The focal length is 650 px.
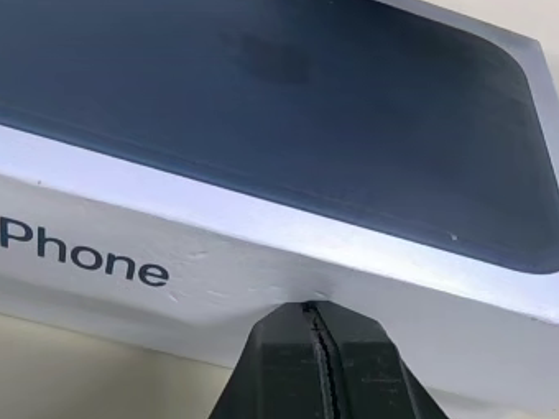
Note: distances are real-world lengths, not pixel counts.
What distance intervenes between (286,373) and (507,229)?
2.06 inches

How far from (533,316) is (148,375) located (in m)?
0.070

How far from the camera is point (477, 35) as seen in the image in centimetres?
15.7

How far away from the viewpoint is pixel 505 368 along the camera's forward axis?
0.107 m

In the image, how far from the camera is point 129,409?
0.117m

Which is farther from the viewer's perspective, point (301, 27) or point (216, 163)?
point (301, 27)

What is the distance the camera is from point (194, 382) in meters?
0.124

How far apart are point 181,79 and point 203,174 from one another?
0.072 feet

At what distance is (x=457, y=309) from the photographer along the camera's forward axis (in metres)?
0.097

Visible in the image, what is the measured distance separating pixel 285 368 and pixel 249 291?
2.4 cm

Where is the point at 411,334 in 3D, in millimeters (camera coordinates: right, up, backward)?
(21, -20, -102)

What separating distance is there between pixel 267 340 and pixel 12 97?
0.051 meters

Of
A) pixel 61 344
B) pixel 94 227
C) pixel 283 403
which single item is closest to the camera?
pixel 283 403

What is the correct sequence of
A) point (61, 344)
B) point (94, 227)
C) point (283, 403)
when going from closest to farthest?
1. point (283, 403)
2. point (94, 227)
3. point (61, 344)

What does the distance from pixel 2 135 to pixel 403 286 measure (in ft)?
0.197

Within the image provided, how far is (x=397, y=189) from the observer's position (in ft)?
0.347

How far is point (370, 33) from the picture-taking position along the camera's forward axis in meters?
0.141

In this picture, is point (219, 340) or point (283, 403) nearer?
point (283, 403)

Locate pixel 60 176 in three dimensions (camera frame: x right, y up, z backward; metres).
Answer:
(-0.029, 0.004, -0.086)

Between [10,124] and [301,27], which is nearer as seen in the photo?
[10,124]

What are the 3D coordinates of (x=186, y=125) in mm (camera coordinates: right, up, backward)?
(-14, 13, -100)

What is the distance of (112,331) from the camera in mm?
114

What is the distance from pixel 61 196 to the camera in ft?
0.282
